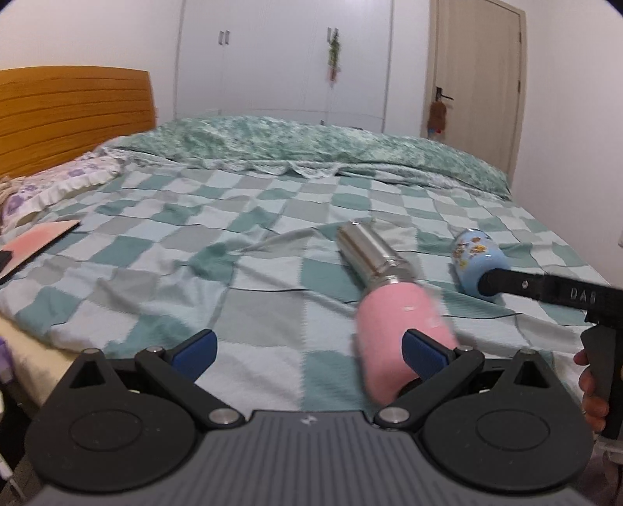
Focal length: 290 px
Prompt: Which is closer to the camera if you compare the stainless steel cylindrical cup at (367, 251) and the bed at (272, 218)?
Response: stainless steel cylindrical cup

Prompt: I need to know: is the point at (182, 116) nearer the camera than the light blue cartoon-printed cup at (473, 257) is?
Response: No

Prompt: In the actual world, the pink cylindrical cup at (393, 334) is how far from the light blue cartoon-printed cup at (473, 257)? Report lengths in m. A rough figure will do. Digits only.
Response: 0.24

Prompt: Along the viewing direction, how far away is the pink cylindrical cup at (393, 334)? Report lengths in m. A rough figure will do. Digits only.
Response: 0.21

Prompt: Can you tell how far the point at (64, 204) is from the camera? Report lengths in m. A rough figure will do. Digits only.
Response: 0.65

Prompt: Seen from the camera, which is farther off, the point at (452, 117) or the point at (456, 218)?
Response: point at (452, 117)

